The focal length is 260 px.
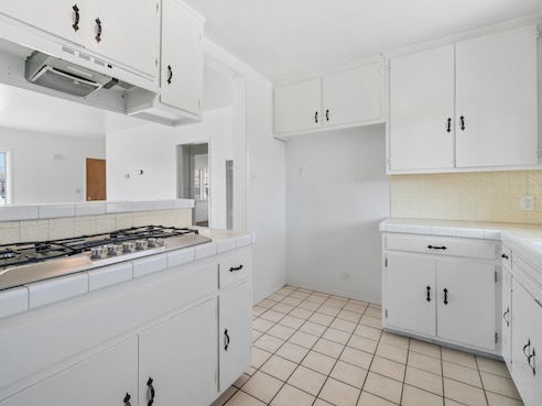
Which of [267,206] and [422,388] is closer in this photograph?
[422,388]

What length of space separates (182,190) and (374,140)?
3157 millimetres

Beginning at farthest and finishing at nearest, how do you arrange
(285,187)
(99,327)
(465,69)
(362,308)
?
1. (285,187)
2. (362,308)
3. (465,69)
4. (99,327)

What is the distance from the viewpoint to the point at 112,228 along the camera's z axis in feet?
4.90

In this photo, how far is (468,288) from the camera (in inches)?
79.6

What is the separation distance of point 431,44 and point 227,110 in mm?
2611

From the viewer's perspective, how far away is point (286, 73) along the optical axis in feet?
9.34

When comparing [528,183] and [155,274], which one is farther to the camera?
[528,183]

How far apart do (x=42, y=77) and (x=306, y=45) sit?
1.99 m

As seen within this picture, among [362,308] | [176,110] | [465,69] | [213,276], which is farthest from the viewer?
[362,308]

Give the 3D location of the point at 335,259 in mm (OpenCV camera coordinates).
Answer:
(737, 647, 3159)

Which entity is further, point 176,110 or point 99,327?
point 176,110

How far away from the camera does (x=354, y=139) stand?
2976mm

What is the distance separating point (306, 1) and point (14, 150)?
333 cm

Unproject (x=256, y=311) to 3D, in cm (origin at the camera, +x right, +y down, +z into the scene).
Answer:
(-17, 110, 270)

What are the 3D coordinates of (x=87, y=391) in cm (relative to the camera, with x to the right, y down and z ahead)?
(-61, 62, 86)

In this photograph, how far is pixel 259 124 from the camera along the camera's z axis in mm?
2835

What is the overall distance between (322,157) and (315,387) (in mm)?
2276

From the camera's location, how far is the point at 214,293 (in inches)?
54.3

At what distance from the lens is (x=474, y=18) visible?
200cm

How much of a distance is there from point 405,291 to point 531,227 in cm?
102

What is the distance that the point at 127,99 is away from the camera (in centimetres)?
164

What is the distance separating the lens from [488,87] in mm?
2109
